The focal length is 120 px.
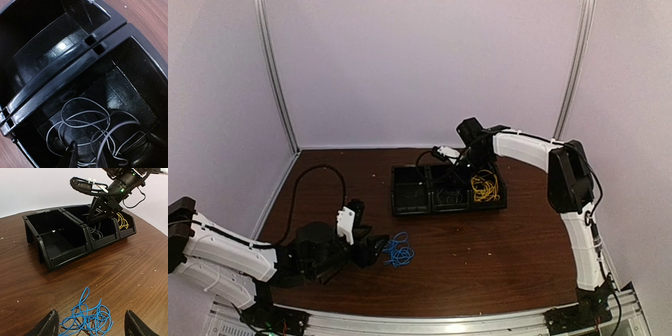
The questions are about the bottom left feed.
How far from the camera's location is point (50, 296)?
21.8 cm

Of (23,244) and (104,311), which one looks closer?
(104,311)

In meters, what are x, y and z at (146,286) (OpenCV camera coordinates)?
(0.164, 0.091, 0.270)

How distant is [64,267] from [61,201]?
1.461ft

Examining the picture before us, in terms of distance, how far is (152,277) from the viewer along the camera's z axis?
29.9 cm

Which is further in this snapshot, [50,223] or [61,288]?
[50,223]

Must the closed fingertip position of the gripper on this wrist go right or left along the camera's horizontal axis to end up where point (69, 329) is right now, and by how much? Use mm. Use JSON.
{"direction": "left", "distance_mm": 33}

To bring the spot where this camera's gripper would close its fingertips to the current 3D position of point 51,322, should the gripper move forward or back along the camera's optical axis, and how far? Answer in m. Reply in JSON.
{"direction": "back", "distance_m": 0.017}

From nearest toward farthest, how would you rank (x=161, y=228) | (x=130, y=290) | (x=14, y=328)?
(x=14, y=328) → (x=130, y=290) → (x=161, y=228)

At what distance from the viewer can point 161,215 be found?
0.59 meters

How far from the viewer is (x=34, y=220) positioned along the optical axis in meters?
0.32

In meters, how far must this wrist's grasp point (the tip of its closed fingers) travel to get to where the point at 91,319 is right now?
0.12

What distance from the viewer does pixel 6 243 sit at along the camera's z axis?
312 millimetres

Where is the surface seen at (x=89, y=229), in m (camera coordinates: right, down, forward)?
(0.013, -0.057, 0.288)

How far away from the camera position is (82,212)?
0.42m

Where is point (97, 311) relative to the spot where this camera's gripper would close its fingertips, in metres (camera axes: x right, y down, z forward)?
(0.020, 0.059, 0.115)

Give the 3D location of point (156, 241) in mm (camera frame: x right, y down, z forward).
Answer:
(336, -50, 473)

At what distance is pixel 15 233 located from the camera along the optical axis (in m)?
0.35

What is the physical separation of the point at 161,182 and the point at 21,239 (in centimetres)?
77.7

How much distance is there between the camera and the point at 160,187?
528mm

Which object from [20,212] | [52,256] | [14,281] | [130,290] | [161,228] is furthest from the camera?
[161,228]

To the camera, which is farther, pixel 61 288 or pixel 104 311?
pixel 61 288

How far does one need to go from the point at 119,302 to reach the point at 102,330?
0.07m

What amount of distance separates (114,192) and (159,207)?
50.9cm

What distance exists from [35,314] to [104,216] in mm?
296

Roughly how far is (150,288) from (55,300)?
0.780 ft

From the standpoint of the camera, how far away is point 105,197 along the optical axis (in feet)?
0.91
